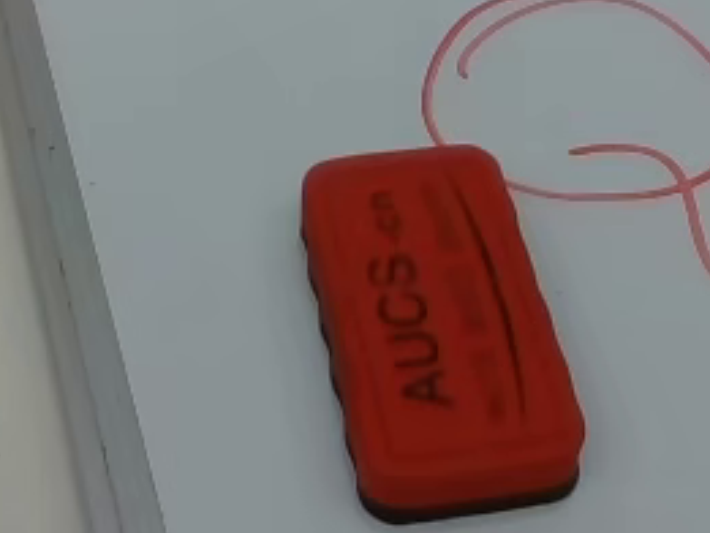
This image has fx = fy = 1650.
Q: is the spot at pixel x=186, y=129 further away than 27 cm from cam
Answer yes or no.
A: yes
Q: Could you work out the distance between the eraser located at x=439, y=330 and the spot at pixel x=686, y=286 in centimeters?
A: 8 cm
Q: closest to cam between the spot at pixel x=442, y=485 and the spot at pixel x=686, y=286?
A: the spot at pixel x=442, y=485
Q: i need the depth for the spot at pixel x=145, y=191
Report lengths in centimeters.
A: 49 cm
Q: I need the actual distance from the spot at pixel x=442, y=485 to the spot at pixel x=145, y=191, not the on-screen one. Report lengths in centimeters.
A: 14 cm
